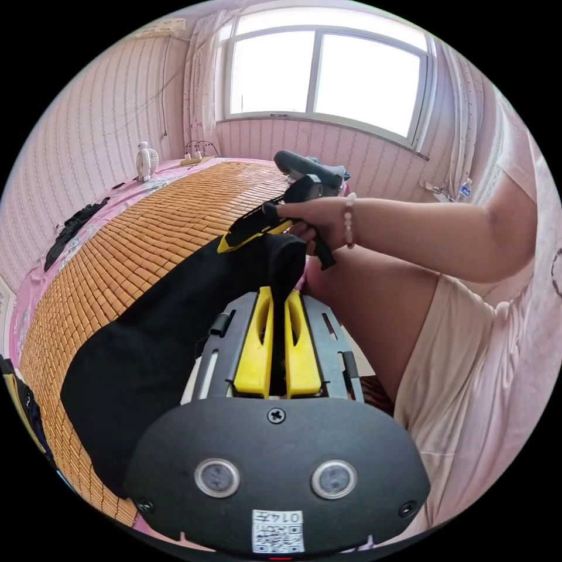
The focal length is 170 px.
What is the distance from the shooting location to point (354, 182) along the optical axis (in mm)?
1474

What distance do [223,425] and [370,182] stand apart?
202.0 centimetres

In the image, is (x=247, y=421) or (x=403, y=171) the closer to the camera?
(x=247, y=421)

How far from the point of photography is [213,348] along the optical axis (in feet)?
0.238

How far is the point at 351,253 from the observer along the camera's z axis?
0.929 ft

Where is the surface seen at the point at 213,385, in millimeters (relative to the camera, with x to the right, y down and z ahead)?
(-28, 40, 57)

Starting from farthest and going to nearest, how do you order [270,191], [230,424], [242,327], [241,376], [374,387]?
[270,191] > [374,387] > [242,327] > [241,376] > [230,424]

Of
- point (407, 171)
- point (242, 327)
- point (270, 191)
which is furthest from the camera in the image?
point (407, 171)

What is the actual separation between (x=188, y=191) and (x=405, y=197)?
6.501 ft

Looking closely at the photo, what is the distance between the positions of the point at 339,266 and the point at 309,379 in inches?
10.25

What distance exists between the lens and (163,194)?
685 mm

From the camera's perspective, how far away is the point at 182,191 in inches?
26.94

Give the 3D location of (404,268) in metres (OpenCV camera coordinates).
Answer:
(0.187, -0.028, 0.212)

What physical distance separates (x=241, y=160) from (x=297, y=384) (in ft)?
5.199

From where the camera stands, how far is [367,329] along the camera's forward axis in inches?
9.70

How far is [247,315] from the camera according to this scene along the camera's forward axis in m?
0.092

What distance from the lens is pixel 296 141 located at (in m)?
1.369

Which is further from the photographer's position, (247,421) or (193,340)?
(193,340)

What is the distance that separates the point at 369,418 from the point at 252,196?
2.444 feet

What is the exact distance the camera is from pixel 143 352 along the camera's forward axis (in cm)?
21.0

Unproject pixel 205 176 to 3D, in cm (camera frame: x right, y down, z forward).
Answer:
(-49.0, -69.5, 84.0)

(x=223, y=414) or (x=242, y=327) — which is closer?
(x=223, y=414)

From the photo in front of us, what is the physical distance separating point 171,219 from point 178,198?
0.228 meters
